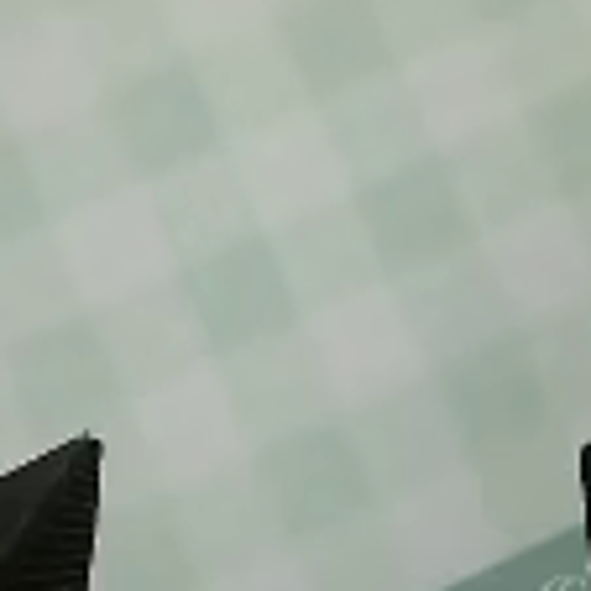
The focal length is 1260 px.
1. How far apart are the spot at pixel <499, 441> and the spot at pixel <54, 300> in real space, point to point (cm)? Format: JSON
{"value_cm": 18.1}
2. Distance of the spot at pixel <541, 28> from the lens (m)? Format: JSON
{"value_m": 0.490}
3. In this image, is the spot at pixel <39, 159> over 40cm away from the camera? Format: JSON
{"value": true}
